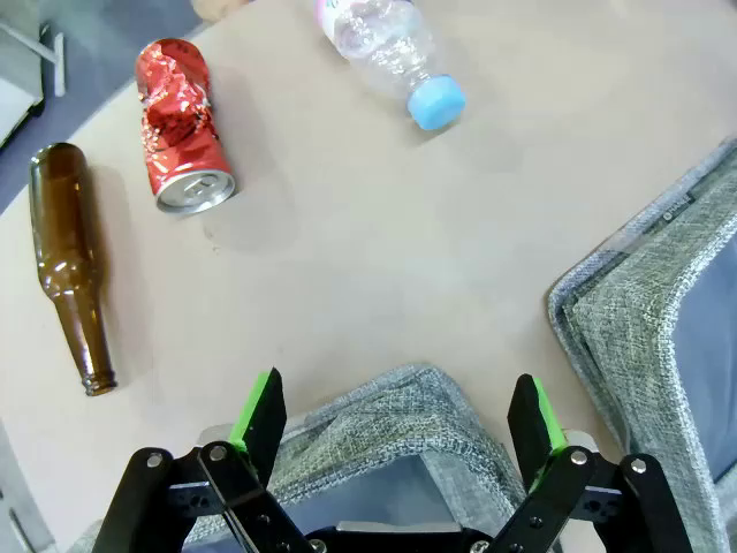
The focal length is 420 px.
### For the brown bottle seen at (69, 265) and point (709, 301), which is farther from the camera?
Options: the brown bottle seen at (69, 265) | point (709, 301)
the brown bottle seen at (69, 265)

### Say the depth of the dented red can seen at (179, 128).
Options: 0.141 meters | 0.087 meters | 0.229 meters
0.229 meters

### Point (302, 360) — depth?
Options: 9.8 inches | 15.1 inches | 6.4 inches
9.8 inches

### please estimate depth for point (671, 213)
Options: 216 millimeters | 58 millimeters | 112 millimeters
216 millimeters

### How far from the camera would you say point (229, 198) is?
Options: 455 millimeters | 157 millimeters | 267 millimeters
267 millimeters

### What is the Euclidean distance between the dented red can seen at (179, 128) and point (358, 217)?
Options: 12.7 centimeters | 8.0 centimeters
12.7 centimeters

